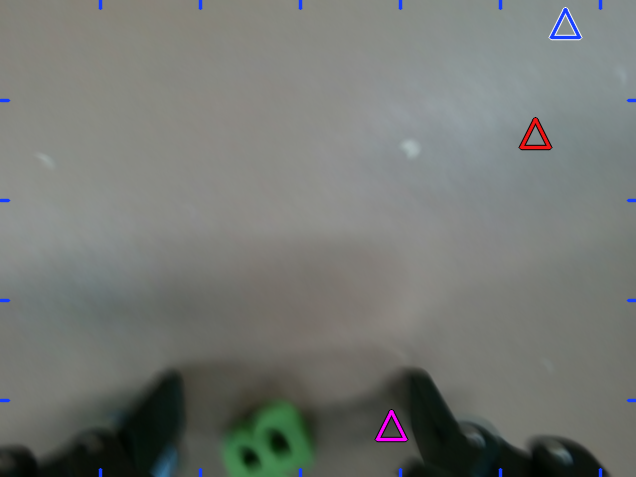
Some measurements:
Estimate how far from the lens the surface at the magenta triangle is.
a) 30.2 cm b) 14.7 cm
b
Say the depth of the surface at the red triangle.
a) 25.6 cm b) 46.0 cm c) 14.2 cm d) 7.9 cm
c
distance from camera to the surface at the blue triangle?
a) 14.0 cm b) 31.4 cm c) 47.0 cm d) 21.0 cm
a
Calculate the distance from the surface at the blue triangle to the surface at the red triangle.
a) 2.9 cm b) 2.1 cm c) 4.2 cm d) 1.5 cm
c
